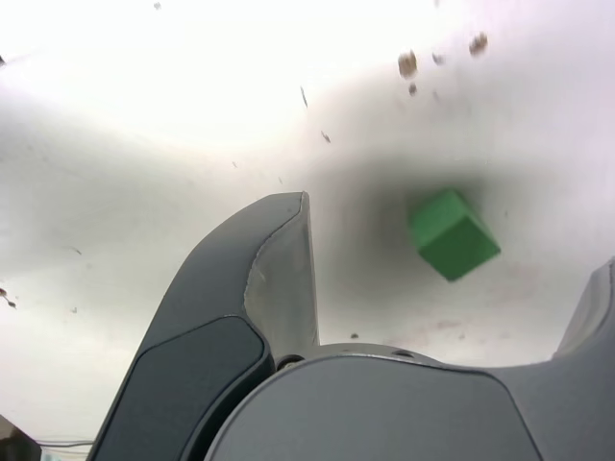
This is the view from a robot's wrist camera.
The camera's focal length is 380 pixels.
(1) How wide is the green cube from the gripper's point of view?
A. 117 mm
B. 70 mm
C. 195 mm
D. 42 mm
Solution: D
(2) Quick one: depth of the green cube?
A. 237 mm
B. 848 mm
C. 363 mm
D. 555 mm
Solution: A
